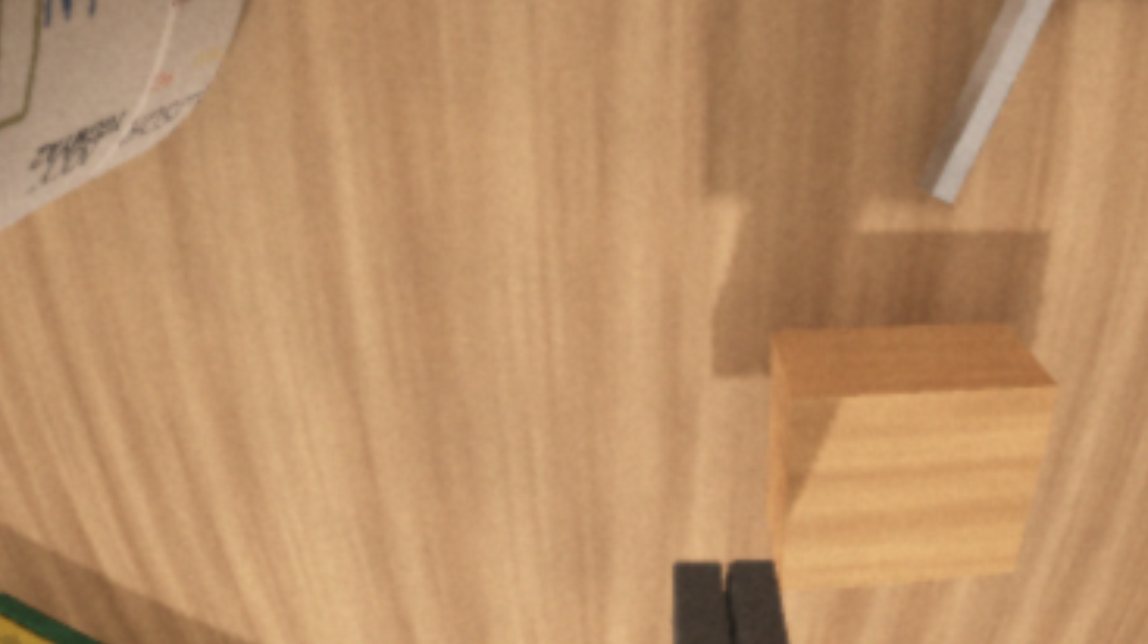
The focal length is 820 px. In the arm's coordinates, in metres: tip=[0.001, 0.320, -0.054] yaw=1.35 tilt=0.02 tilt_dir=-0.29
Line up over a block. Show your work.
Block: pixel (902, 451)
Spot straight below the gripper: (709, 466)
Offset right in the picture ≈ 0.025 m
Offset up in the picture ≈ 0.017 m
Picture right, in the arm's axes = (cos(yaw), sin(yaw)) = (cos(1.35), sin(1.35)) = (0.219, 0.976)
Picture up, in the arm's axes = (-sin(yaw), cos(yaw)) = (-0.976, 0.219)
Move = offset right · picture right + offset up · picture up = 0.025 · (0.219, 0.976) + 0.017 · (-0.976, 0.219) = (-0.011, 0.028) m
New position = tip + move = (0.001, 0.320) + (-0.011, 0.028) = (-0.010, 0.348) m
Length of the move = √((-0.011)² + 0.028²) = 0.030 m
Lined up to begin with (within 0.02 m)? 0.030 ≥ 0.02, so no
